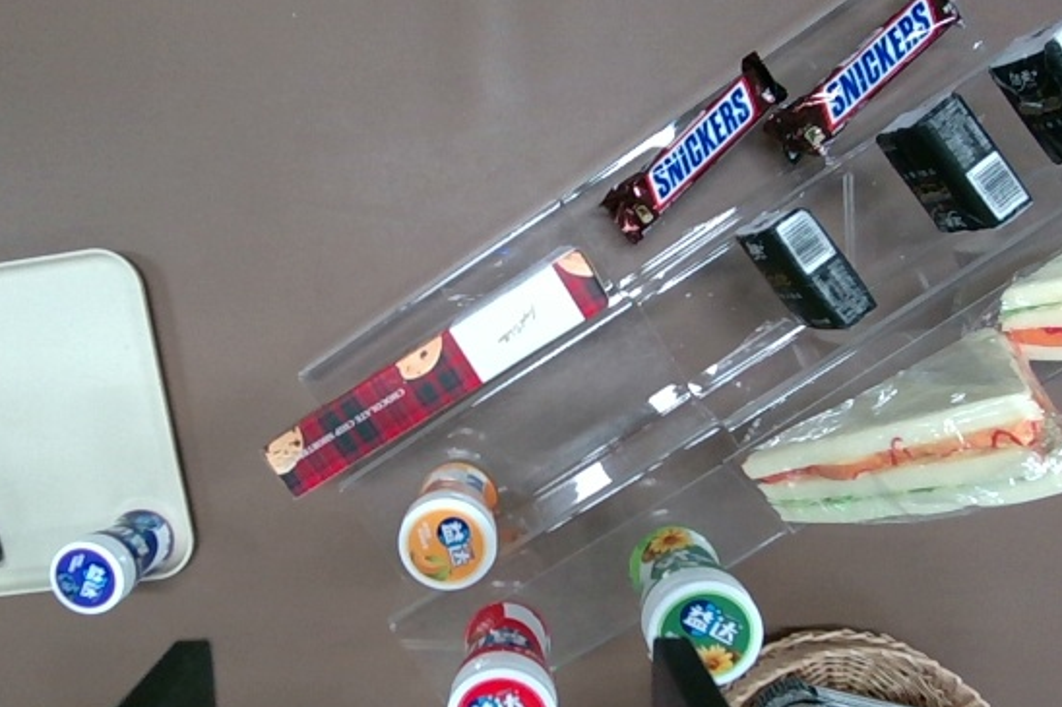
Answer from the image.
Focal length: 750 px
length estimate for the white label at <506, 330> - 73 mm
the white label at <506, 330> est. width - 39 mm
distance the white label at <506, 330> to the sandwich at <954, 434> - 239 mm
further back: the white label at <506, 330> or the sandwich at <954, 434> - The white label
